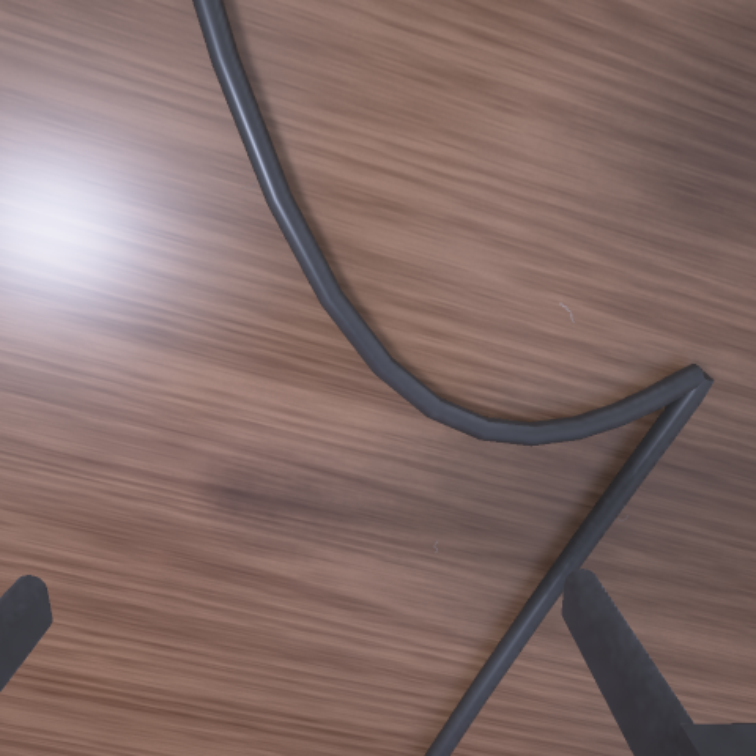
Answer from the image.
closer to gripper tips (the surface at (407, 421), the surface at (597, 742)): the surface at (407, 421)
